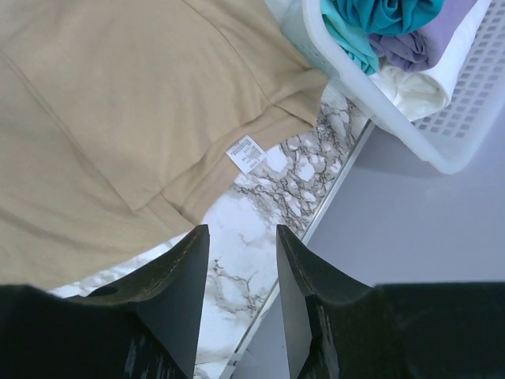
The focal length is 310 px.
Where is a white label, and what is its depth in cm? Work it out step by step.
Location: (246, 153)
Edges: (236, 163), (257, 145)
Size in pixels = √((257 - 236)² + (163 - 145)²) = 28 px
True size ≈ 3.1 cm
Depth = focal length · true size / size in pixels = 310 · 3.1 / 28 = 34.3 cm
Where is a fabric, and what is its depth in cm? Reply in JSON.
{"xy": [351, 39], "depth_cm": 27.5}
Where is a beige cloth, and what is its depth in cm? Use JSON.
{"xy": [129, 96], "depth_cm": 26.6}
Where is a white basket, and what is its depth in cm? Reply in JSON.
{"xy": [446, 138], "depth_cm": 34.7}
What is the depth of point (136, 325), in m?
0.060
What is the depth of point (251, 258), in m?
0.363
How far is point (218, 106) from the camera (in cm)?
30.2
